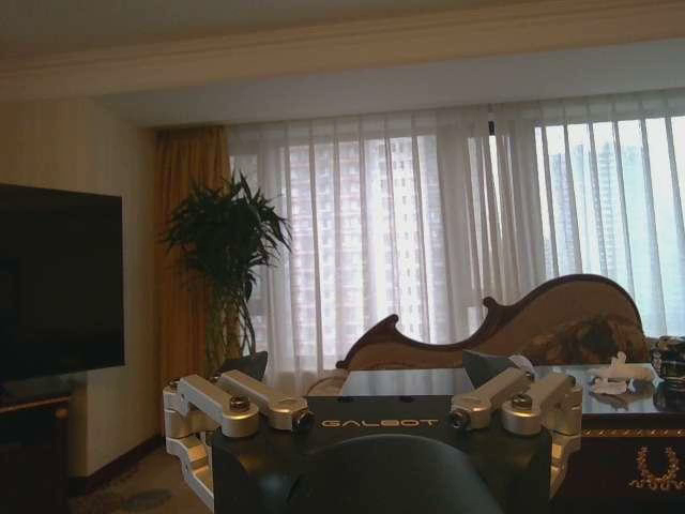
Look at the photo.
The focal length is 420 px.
**Quick one: the spot at (x=37, y=338) nearer the lens than the spot at (x=172, y=274)?
1) No
2) Yes**
2

